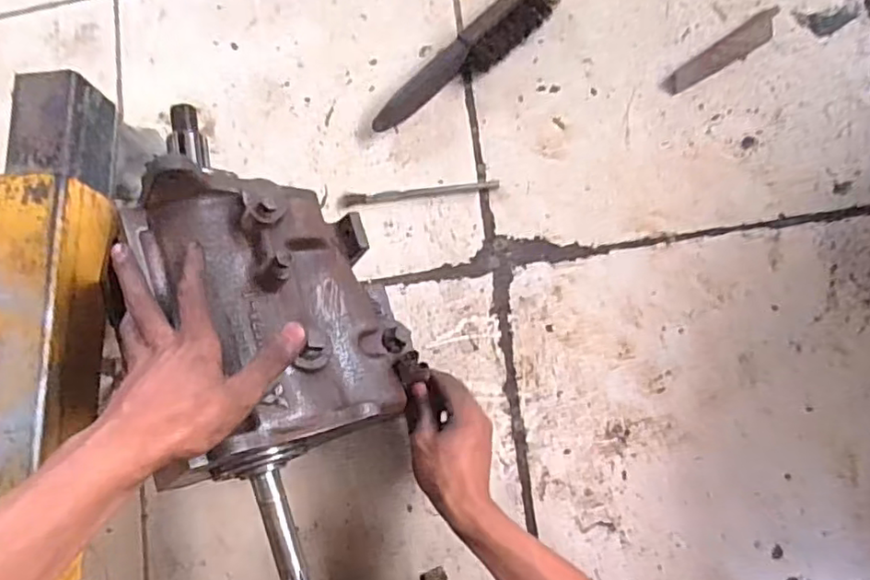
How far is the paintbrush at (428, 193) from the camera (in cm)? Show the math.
Opposite edges: (337, 203), (499, 184)
Actual size parallel to the image plane ~ 17.4 cm
Size in the image = sqrt((499 - 337)**2 + (203 - 184)**2) = 163 px
Focal length ~ 600 px
Depth = focal length * actual size / size in the image = 600 * 17.4 / 163 = 64.0 cm
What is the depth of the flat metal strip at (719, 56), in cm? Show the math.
Opposite edges: (663, 90), (779, 10)
Actual size parallel to the image plane ~ 14.3 cm
Size in the image = sqrt((779 - 663)**2 + (90 - 10)**2) = 141 px
Depth = focal length * actual size / size in the image = 600 * 14.3 / 141 = 60.9 cm
